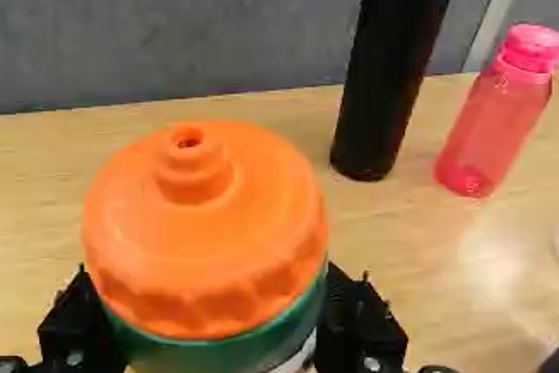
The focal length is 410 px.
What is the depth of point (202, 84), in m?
0.627
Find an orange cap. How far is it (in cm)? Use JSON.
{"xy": [202, 231], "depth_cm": 9.2}
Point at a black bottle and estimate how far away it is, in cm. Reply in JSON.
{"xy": [397, 50], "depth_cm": 37.2}
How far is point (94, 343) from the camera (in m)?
0.126
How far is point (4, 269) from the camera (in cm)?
36.2
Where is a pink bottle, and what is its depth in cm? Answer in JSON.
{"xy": [496, 113], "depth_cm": 39.4}
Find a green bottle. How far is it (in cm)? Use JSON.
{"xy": [217, 348], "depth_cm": 9.6}
